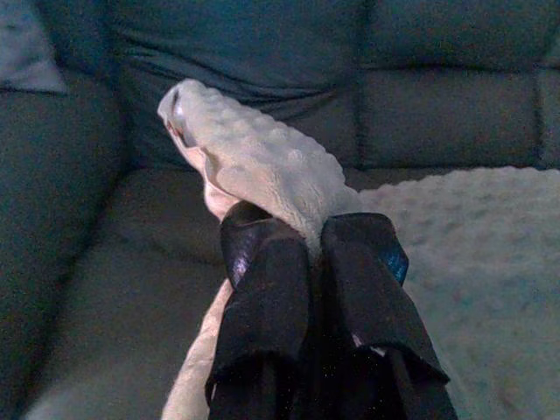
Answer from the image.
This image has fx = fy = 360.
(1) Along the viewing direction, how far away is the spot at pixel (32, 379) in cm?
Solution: The depth is 30.7 cm.
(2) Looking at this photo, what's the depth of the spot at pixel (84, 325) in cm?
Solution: About 34.7 cm.
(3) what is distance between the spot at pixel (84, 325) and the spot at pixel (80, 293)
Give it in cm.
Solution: Close to 4.1 cm.
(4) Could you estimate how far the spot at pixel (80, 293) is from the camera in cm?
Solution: 37.2 cm from the camera.
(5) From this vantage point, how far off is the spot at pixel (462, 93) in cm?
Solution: 84.2 cm.
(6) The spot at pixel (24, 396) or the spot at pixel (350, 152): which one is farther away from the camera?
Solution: The spot at pixel (350, 152) is the more distant one.
